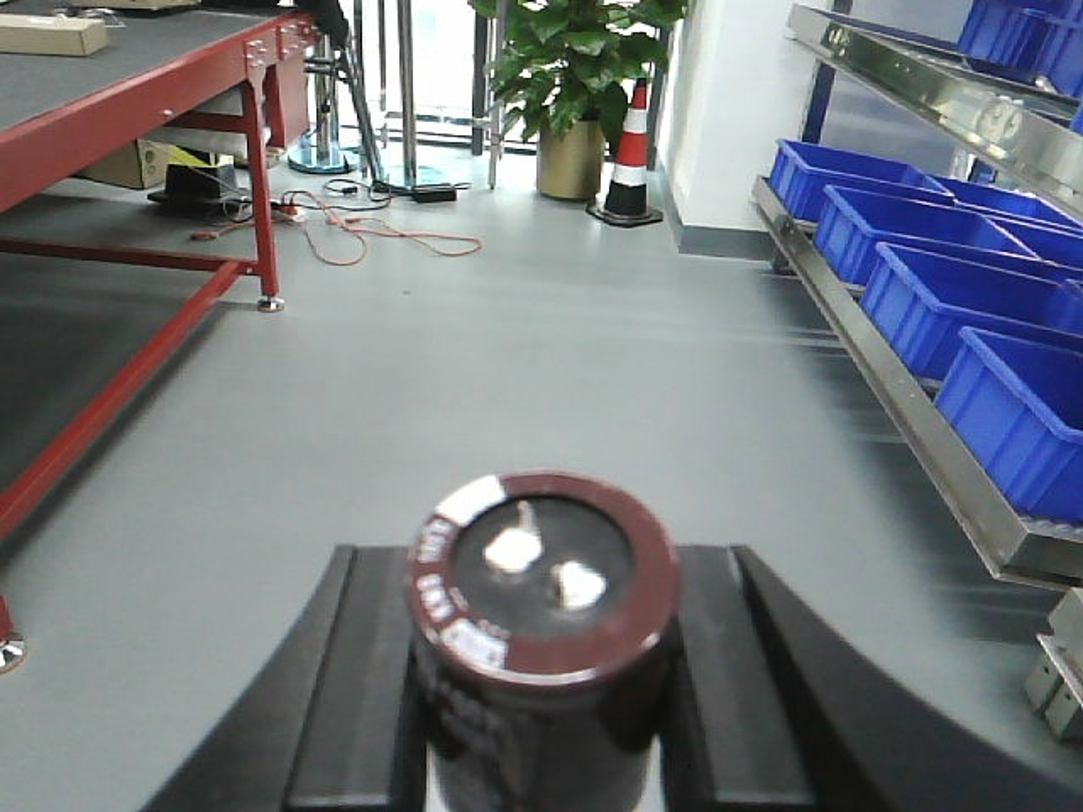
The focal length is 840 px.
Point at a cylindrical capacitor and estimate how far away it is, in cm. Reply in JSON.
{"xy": [544, 579], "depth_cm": 9.5}
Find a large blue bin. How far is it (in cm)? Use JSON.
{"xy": [858, 220], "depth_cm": 202.1}
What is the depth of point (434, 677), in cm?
9.2
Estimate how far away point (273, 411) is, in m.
2.066
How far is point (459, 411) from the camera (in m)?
2.114
